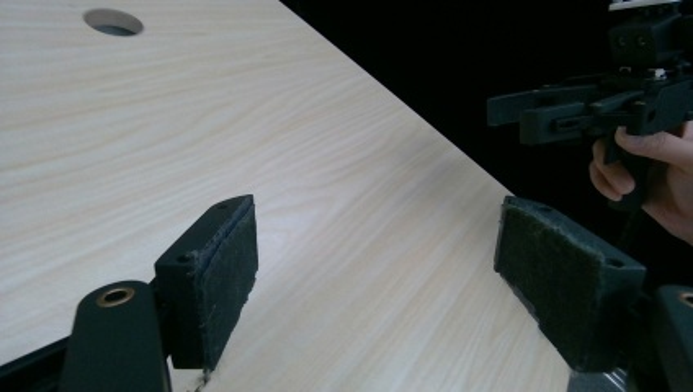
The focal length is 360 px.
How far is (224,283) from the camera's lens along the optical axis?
0.076m

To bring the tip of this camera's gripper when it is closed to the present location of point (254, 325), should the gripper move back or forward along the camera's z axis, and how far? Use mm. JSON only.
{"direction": "forward", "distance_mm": 101}

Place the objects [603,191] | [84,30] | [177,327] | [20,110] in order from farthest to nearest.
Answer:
[84,30] > [603,191] > [20,110] > [177,327]

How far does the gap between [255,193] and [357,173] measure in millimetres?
104

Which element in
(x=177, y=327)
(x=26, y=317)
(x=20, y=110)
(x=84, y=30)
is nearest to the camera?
(x=177, y=327)

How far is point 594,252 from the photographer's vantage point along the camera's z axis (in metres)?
0.068

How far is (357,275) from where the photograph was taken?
0.871 feet

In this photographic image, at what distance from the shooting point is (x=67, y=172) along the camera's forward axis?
9.05 inches

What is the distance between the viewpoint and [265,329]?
21.5 centimetres

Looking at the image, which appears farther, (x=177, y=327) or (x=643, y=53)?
(x=643, y=53)

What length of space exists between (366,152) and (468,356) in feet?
0.680

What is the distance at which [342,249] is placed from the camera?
27.6 cm

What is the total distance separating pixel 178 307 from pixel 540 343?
12.37 inches

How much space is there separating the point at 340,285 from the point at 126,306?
0.664ft

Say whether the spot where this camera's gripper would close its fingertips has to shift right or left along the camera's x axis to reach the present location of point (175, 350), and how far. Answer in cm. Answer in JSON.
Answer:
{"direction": "left", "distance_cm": 4.4}

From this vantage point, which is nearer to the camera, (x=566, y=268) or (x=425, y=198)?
(x=566, y=268)

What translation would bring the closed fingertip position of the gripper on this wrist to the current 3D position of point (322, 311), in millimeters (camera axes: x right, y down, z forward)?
(-25, 71, 124)

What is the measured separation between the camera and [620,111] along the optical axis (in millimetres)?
232

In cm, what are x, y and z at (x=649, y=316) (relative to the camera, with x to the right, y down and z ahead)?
(5.4, 2.1, 6.2)

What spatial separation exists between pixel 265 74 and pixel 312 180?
0.508 ft

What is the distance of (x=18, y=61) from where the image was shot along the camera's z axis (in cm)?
27.3

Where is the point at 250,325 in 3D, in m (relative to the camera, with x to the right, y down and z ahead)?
(-0.056, 0.079, 0.212)

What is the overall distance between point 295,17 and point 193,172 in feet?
1.121

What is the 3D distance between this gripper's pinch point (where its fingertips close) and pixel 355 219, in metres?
0.190

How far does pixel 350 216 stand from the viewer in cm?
30.2

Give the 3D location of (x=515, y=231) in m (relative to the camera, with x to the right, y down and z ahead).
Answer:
(0.043, 0.009, 0.089)

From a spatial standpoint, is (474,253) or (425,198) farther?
(425,198)
